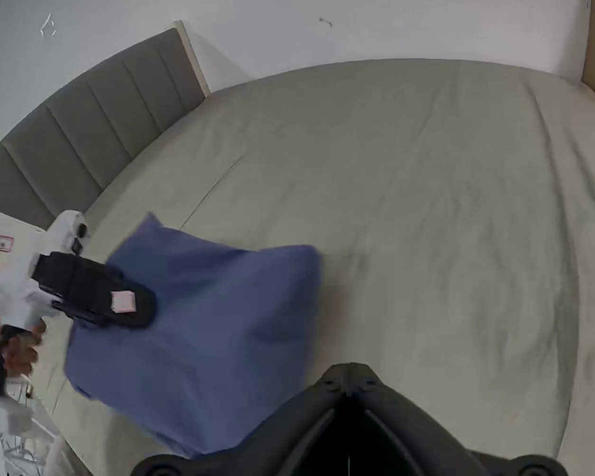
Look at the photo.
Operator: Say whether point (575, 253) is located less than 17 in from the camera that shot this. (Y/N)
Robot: Y
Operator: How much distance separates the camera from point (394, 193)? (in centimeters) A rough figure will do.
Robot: Its depth is about 30 cm.
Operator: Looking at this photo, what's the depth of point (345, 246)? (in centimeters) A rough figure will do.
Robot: Looks like 27 cm.
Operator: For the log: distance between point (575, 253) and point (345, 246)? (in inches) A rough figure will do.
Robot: Close to 10 in.
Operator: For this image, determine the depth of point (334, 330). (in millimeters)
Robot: Approximately 213 mm.
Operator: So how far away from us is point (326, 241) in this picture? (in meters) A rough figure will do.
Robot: Around 0.28 m.
